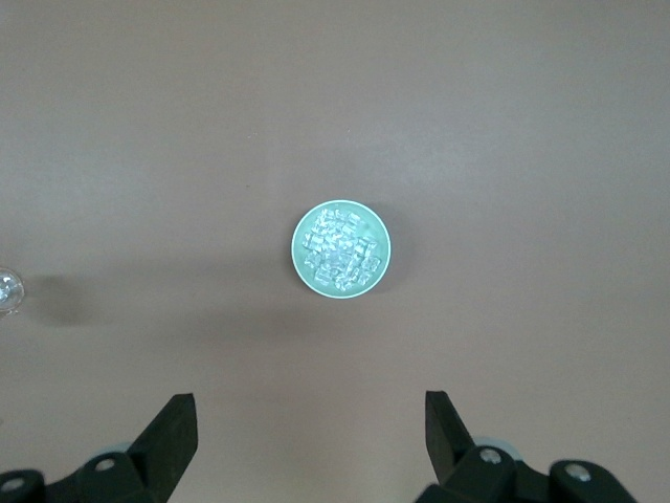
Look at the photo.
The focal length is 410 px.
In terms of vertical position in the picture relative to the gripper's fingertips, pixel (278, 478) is further down.
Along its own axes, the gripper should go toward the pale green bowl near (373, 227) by 66 millimeters to the right and 47 millimeters up.
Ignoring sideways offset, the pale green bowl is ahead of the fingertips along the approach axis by 422 millimeters.
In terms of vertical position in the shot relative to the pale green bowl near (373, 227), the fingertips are further down.
